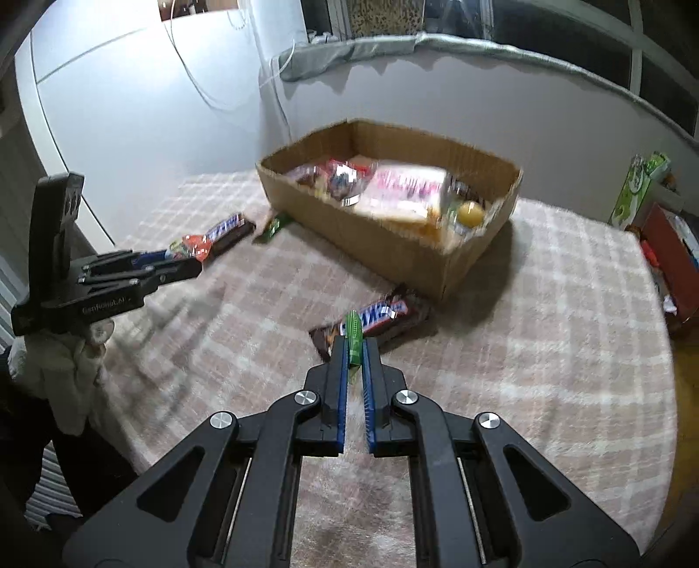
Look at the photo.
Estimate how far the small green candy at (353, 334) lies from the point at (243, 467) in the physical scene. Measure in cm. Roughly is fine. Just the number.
8
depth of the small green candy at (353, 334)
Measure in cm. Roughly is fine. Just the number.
12
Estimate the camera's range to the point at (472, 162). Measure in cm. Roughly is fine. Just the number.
26
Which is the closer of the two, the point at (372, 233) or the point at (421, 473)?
point at (421, 473)
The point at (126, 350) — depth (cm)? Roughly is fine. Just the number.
21
